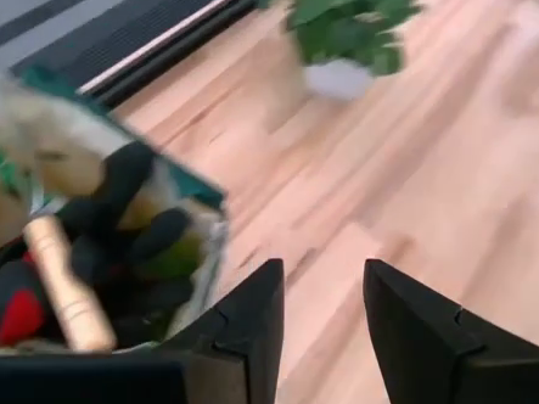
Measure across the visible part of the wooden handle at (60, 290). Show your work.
True size ≈ 1.8 cm
Endpoints: (48, 296), (80, 281)
Apparent size = √((80 − 48)² + (296 − 281)²) = 35 px
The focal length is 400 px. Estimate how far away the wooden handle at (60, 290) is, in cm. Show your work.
Distance from the camera = focal length × true size ÷ apparent size = 400 × 1.8 ÷ 35 = 20.6 cm
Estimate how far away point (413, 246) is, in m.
0.401
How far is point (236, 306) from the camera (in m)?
0.076
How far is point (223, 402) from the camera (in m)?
0.049
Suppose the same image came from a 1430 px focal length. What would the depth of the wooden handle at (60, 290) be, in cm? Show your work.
Distance from the camera = focal length × true size ÷ apparent size = 1430 × 1.8 ÷ 35 = 73.5 cm
